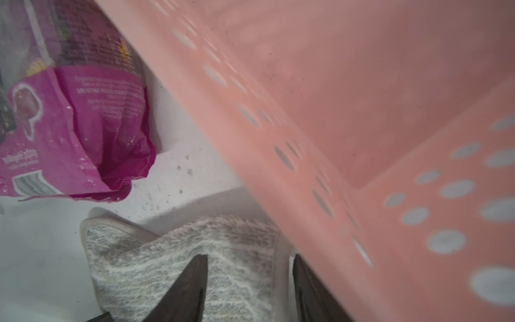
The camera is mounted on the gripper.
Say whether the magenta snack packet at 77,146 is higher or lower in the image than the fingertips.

higher

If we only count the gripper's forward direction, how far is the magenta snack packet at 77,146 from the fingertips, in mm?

~31 mm

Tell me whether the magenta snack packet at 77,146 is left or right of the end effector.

left

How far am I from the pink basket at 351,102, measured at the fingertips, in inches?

~3.9 in

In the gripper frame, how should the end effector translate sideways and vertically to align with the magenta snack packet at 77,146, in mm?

left by 99 mm / up by 49 mm

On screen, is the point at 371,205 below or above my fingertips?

above

